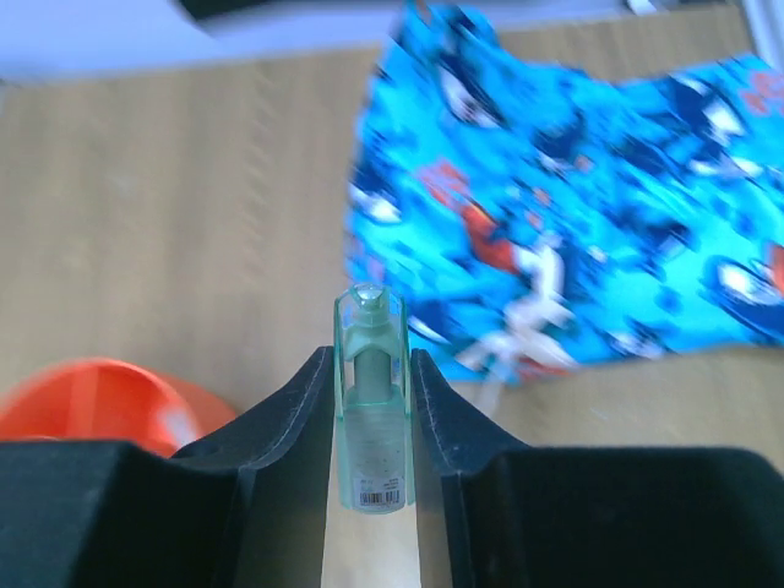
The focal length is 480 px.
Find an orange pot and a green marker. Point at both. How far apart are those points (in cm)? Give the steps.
Orange pot: at (92, 398), depth ≈ 26.8 cm
Green marker: at (374, 456), depth ≈ 13.7 cm
Difference across the image ≈ 16.5 cm
Depth difference = 26.8 - 13.7 = 13.1 cm
Straight-line distance = √(difference across the image² + depth difference²) = √(16.5² + 13.1²) = 21.1 cm
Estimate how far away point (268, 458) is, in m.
0.070
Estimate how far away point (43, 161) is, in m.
0.452
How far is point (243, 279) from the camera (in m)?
0.382
